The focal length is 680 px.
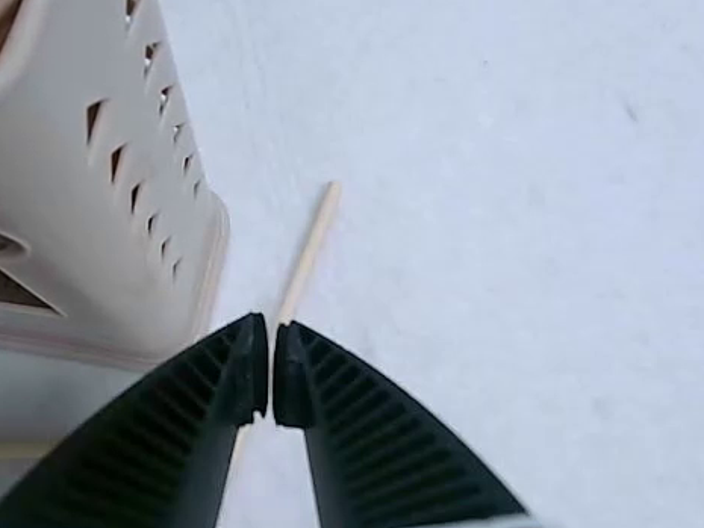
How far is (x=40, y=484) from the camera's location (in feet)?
0.290

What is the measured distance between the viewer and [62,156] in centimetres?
11.3

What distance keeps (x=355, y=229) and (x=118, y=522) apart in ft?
0.599

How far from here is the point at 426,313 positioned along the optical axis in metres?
0.246

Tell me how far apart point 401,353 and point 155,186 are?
11.3 cm

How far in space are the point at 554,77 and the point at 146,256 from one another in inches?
7.42

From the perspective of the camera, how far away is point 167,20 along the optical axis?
0.948ft

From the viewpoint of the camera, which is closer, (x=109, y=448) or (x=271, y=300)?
(x=109, y=448)

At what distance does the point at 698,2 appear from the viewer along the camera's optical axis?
11.57 inches

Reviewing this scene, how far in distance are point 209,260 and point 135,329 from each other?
0.052 metres

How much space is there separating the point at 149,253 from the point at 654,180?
7.57 inches

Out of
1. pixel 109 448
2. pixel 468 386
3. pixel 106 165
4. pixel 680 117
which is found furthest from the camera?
pixel 680 117

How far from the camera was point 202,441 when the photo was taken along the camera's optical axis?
0.100m

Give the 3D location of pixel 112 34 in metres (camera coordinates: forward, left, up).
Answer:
(0.121, 0.043, 0.042)

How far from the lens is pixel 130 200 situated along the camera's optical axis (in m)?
0.148

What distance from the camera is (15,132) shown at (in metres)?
0.098

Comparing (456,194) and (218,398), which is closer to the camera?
(218,398)

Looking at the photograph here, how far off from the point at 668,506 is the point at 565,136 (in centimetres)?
13.5

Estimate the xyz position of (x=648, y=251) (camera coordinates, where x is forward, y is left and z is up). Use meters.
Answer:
(0.255, -0.107, 0.004)

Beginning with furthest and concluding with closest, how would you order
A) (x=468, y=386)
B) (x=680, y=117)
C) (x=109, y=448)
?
(x=680, y=117)
(x=468, y=386)
(x=109, y=448)

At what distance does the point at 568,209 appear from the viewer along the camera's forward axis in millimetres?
260

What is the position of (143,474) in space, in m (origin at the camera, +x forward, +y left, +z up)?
(0.092, 0.028, -0.029)

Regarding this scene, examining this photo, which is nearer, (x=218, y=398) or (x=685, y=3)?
(x=218, y=398)
